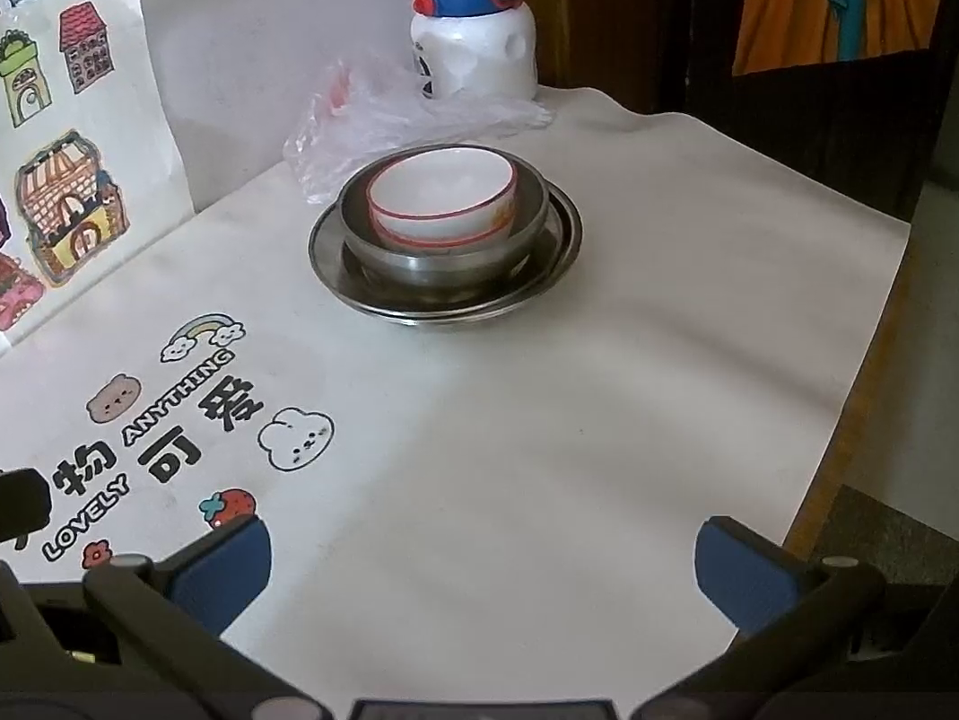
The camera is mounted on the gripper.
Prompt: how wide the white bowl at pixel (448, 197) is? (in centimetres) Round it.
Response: 8

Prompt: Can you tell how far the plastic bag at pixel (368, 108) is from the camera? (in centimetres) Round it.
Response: 40

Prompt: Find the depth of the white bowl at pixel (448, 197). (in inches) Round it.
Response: 14

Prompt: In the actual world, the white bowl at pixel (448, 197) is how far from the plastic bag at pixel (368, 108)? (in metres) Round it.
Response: 0.10

